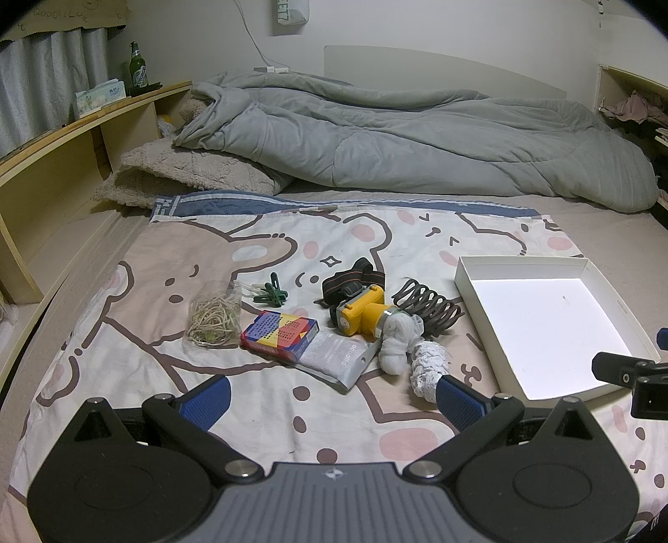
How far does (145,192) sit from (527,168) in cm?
109.4

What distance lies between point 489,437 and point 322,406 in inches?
11.39

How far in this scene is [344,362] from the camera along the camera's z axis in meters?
0.370

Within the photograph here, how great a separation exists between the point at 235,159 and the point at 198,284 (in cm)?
37.0

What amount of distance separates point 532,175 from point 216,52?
127.6 cm

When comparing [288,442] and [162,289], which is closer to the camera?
[288,442]

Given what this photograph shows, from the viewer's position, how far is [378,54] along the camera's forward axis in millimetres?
933

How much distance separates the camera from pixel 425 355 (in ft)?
1.143

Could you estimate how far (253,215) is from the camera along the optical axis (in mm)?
648

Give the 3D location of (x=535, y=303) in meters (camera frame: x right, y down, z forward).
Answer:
(0.349, -0.004, 0.459)

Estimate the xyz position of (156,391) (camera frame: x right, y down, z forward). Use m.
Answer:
(-0.221, 0.107, 0.334)

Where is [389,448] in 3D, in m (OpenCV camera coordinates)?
(0.058, 0.150, 0.299)

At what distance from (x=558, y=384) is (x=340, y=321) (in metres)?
0.327

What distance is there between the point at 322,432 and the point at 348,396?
0.054 meters

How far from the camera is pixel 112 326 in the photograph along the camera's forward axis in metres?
0.394

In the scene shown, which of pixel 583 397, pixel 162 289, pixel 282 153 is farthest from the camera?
pixel 282 153

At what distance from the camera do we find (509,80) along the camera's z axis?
3.067 feet

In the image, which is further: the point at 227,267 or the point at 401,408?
the point at 227,267

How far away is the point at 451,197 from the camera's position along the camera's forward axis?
771 mm

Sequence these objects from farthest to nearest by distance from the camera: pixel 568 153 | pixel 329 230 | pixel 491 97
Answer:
1. pixel 491 97
2. pixel 568 153
3. pixel 329 230

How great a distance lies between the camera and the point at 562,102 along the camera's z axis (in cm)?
84.0

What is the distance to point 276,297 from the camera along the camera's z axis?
18.55 inches

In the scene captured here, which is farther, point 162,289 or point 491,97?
point 491,97
